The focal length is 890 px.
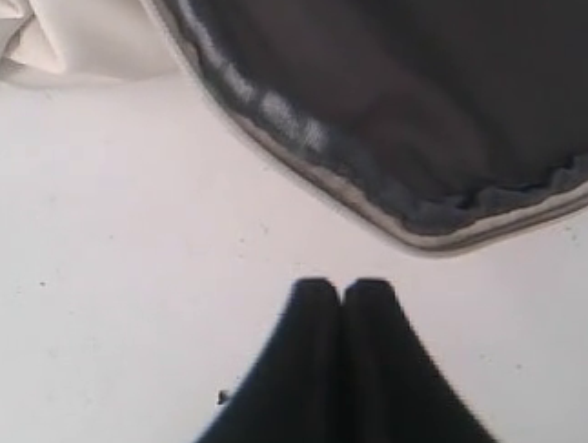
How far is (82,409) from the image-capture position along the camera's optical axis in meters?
0.308

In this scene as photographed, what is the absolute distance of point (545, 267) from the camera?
318 mm

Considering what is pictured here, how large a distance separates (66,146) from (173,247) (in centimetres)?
5.6

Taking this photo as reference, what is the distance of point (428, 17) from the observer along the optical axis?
273 millimetres

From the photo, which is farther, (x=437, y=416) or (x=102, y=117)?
(x=102, y=117)

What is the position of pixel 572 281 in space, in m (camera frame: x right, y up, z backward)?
(0.098, -0.021, -0.317)

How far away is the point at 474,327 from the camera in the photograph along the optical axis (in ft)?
1.027

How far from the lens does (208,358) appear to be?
1.022 feet

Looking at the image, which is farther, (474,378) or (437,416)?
(474,378)

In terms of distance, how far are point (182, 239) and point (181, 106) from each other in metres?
0.051

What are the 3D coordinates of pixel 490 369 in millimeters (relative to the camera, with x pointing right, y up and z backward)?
(66, -49, -310)

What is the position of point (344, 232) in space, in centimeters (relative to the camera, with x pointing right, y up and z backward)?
(1.8, -0.4, -32.1)

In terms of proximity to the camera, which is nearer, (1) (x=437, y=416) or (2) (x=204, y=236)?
(1) (x=437, y=416)

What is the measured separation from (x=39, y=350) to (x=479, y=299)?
0.150 m

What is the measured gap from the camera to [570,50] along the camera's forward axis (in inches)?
11.19

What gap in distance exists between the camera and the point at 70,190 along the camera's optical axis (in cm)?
32.7

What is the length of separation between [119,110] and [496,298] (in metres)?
0.153

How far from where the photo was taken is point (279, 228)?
32.2cm

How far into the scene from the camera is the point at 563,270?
0.318 m

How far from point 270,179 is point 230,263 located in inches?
1.32
